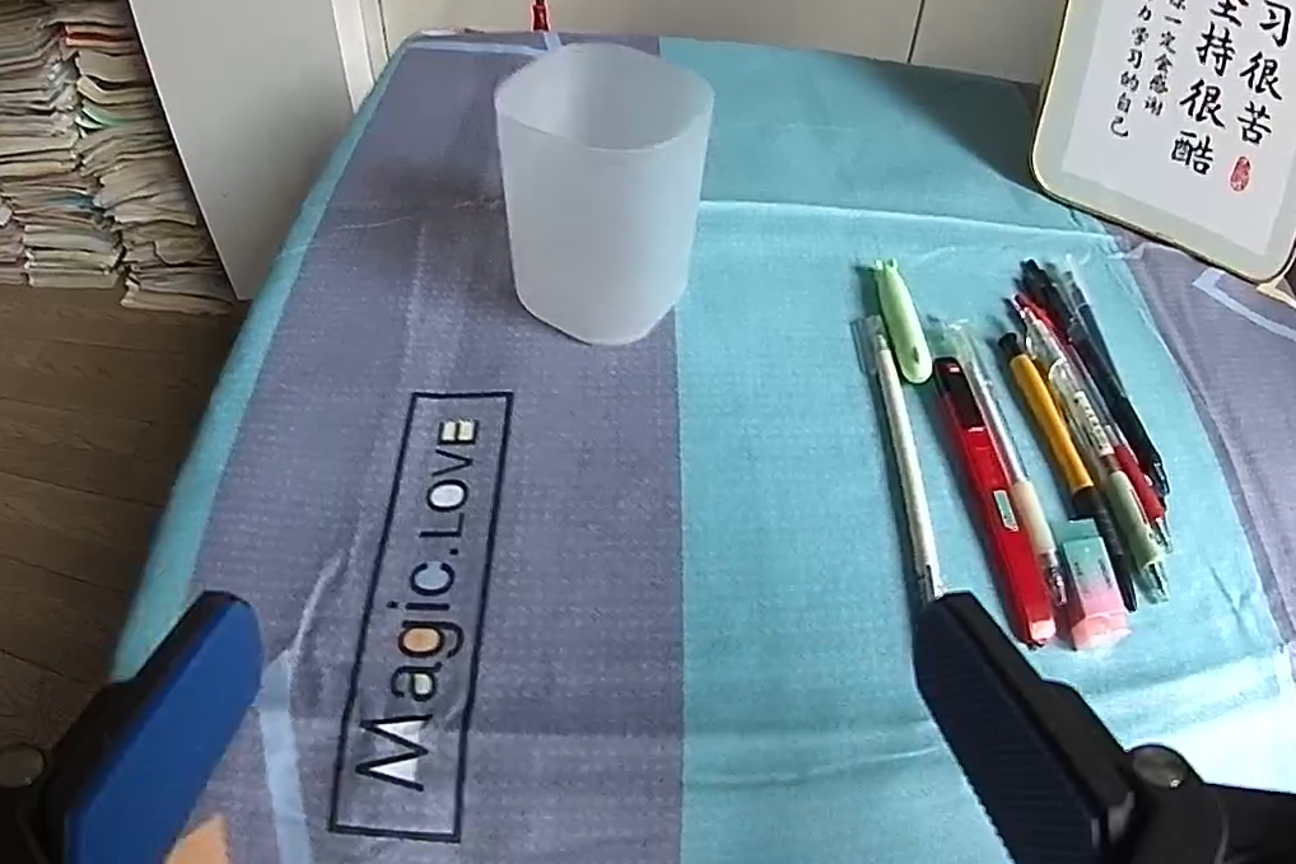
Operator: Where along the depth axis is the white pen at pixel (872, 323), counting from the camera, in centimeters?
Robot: 31.9 centimeters.
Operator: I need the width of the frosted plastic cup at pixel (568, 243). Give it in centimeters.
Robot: 7.0 centimeters.
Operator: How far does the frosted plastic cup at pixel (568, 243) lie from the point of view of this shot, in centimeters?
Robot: 27.7 centimeters.
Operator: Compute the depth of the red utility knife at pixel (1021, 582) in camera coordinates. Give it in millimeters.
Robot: 238 millimeters.
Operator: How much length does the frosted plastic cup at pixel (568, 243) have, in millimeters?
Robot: 116 millimeters.
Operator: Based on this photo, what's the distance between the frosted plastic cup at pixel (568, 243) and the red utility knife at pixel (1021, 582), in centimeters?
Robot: 20.2 centimeters.
